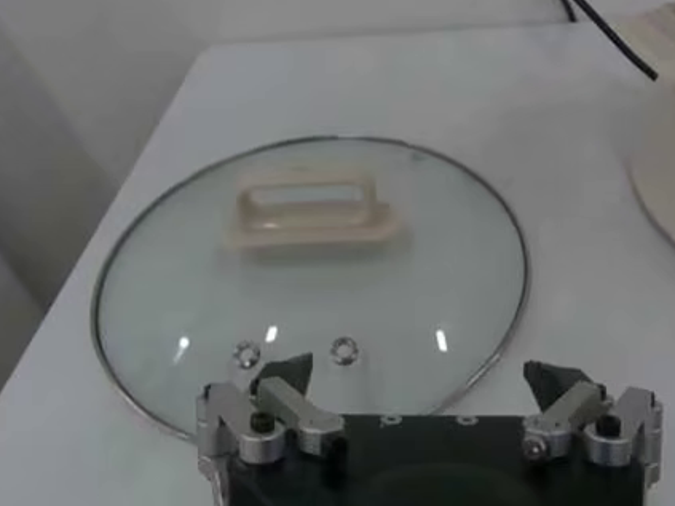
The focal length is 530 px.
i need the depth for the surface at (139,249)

about 36.8 cm

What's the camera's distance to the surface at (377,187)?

about 38.3 cm

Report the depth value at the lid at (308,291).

about 32.1 cm

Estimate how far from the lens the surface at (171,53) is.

about 63.2 cm

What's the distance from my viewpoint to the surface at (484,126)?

about 44.1 cm

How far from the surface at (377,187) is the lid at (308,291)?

about 10.5 cm

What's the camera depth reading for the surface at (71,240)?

about 83.2 cm

